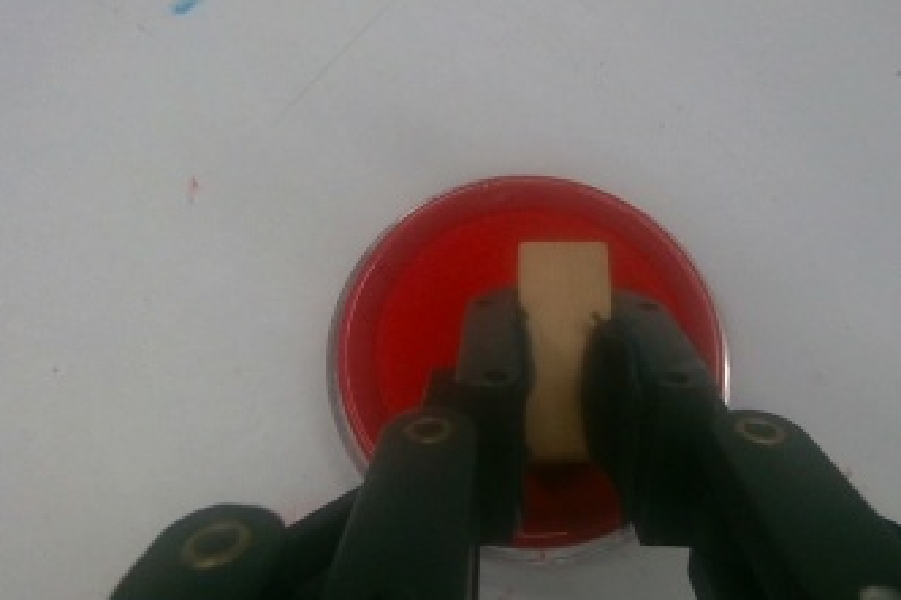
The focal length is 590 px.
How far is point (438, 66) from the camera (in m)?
0.156
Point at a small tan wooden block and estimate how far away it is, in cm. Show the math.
Pixel: (563, 267)
Opposite edges: (564, 242), (564, 460)
Apparent size = 460 - 242 = 218 px
Physical size ~ 3.4 cm
Distance from the camera = focal length * physical size / apparent size = 590 * 3.4 / 218 = 9.2 cm
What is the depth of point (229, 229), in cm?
13.8
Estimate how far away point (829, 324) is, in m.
0.135
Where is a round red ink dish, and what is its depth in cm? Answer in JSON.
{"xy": [438, 261], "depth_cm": 12.2}
